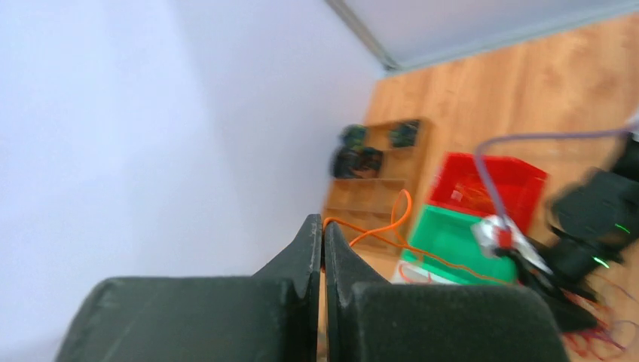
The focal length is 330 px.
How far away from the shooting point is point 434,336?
0.103 ft

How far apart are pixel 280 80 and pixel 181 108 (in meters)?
0.265

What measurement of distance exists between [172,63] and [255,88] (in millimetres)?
193

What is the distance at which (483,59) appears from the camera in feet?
2.638

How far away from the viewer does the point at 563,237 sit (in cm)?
34.4

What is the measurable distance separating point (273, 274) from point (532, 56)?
84.6 centimetres

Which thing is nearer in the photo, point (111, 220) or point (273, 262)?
point (273, 262)

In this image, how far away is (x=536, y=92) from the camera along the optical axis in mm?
674

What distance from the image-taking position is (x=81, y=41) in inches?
21.33

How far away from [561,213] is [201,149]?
2.080 ft

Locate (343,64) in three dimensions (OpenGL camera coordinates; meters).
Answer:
(0.054, 0.359, -0.975)

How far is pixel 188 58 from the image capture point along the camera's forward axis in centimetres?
66.7

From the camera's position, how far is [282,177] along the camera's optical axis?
0.840m

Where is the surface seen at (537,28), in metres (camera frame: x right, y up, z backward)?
(0.506, 0.372, -0.766)

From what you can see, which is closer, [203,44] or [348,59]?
[203,44]

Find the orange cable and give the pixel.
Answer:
[392, 226]

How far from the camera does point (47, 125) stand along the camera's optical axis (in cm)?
51.6

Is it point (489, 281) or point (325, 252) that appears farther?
point (489, 281)
